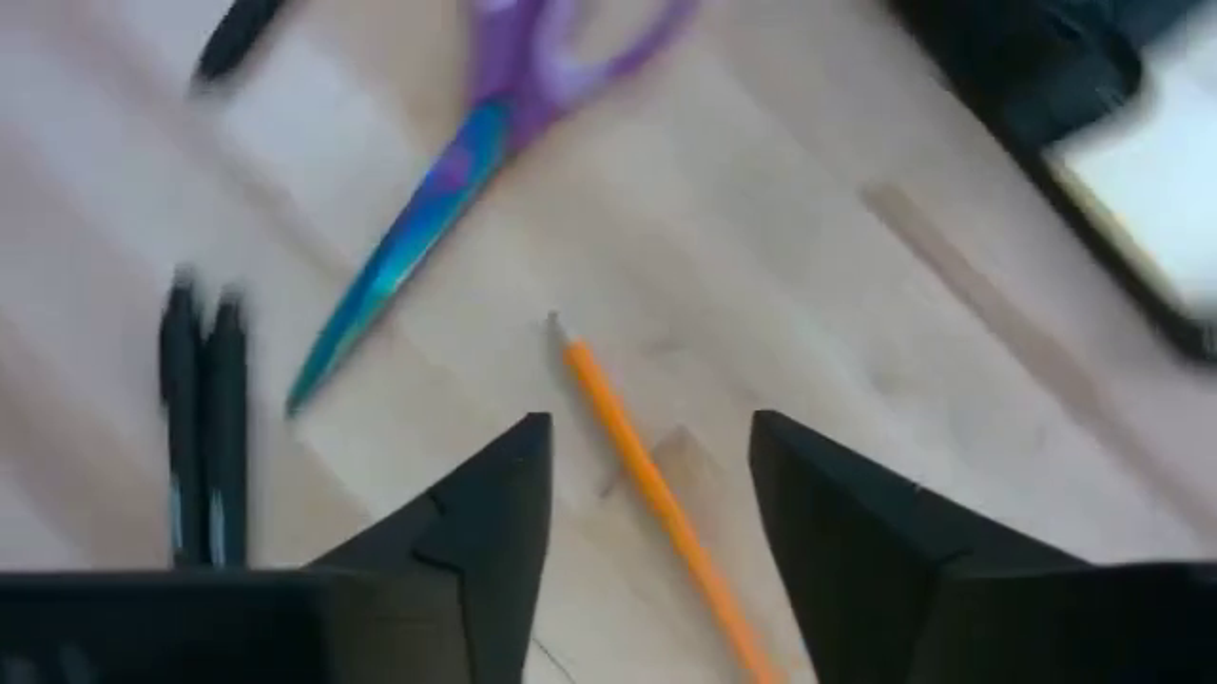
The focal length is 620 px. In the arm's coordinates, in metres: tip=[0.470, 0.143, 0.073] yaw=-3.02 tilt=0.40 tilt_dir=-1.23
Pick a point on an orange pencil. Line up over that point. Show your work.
Orange pencil: pixel (655, 498)
Going straight down, the gripper lands at: (663, 409)
Offset right in the picture ≈ -0.003 m
Offset up in the picture ≈ -0.026 m
Picture right, in the arm's axes = (cos(yaw), sin(yaw)) = (cos(-3.02), sin(-3.02)) = (-0.993, -0.121)
Picture up, in the arm's axes = (-sin(yaw), cos(yaw)) = (0.121, -0.993)
Move = offset right × picture right + offset up × picture up = -0.003 × (-0.993, -0.121) + (-0.026) × (0.121, -0.993) = (0.000, 0.026) m
Target = tip + move = (0.470, 0.143) + (0.000, 0.026) = (0.470, 0.169) m
Distance to move = √(0.000² + 0.026²) = 0.026 m
Lined up to begin with (within 0.02 m)? 0.026 ≥ 0.02, so no
